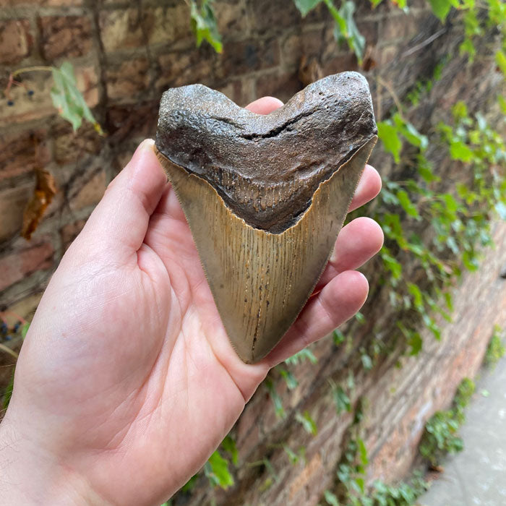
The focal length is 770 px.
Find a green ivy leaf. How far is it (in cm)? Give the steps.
Pixel: (70, 97)
Opposite edges: (55, 66), (100, 134)
Span in the image = sqrt((100 - 55)^2 + (134 - 66)^2) = 82 px
True span: about 8.5 cm
Distance = focal length * true span / span in the image = 770 * 8.5 / 82 = 79.8 cm
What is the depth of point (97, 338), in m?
0.757
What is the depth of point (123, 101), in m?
0.914
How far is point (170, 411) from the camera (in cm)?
79.2
